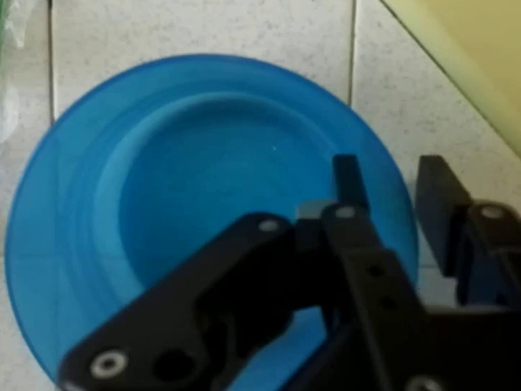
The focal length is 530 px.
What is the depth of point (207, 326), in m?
0.09
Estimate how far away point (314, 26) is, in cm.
19.2
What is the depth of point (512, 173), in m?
0.20
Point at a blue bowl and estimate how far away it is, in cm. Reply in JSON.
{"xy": [200, 141], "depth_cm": 18.7}
